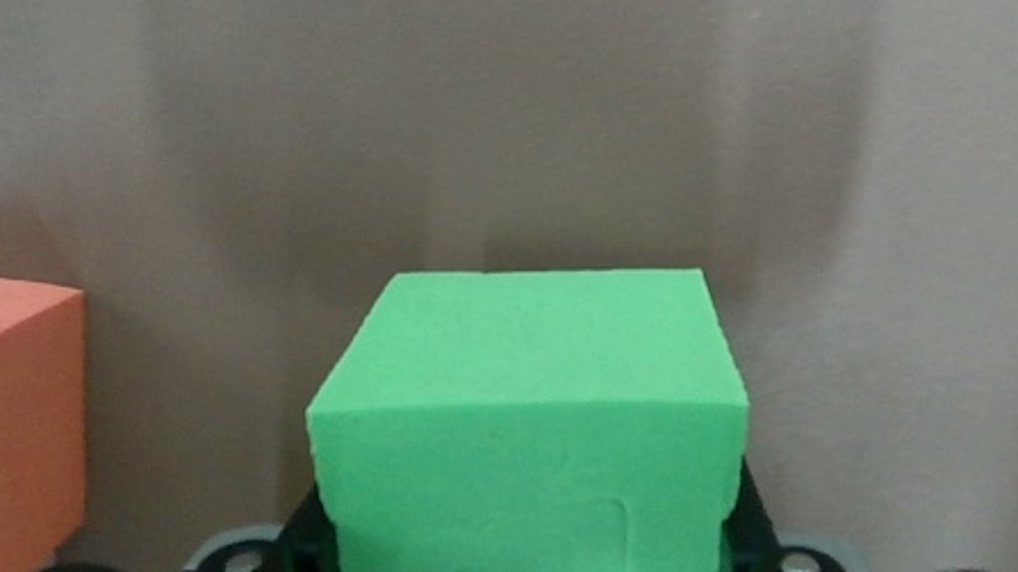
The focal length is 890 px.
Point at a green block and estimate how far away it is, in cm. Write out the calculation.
Pixel: (531, 434)
Edge pixels: (322, 494), (734, 494)
Size in the image = 734 - 322 = 412 px
Actual size ≈ 5.7 cm
Depth = focal length * actual size / size in the image = 890 * 5.7 / 412 = 12.3 cm
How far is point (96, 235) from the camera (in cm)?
19.1
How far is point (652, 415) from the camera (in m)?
0.120
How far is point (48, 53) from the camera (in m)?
0.184
